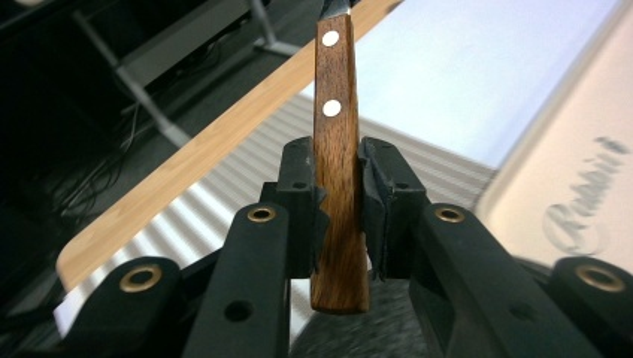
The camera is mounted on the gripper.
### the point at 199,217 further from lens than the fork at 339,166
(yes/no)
Yes

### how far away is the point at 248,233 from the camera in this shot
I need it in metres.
Estimated at 0.070 metres.

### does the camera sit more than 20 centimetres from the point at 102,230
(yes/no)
Yes

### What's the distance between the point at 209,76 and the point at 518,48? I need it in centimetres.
181.4 centimetres or so.

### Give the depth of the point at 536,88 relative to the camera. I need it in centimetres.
Roughly 28.4 centimetres.

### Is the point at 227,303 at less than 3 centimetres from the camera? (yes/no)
No

